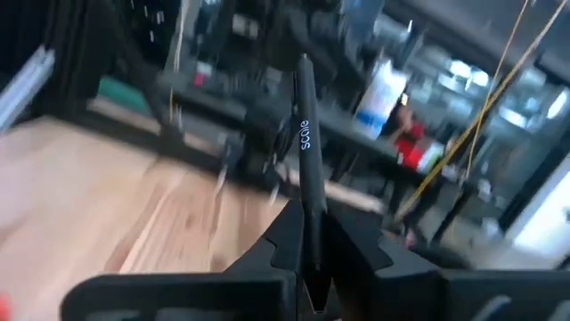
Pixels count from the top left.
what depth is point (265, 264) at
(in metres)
It's about 0.061 metres away.

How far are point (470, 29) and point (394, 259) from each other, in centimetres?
Around 403.5 centimetres.

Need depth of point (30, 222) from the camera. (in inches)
It's roughly 11.2 inches from the lens.

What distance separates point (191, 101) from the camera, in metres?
0.807 metres or so.

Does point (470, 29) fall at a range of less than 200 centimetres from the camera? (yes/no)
No.

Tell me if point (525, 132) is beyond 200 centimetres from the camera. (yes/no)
Yes.

